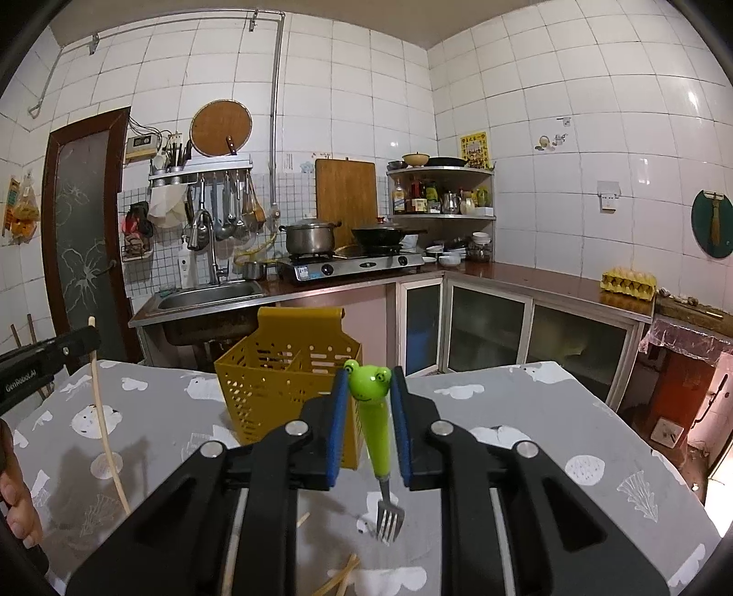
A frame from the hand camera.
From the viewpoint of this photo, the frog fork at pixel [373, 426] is 12.8 centimeters away.
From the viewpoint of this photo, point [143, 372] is 44.3 centimeters away.
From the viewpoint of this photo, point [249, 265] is 143.0 centimeters away.
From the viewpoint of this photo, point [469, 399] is 38.8 centimeters away.
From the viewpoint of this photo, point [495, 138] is 158.8 centimeters away.
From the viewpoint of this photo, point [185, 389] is 40.4 centimeters away.
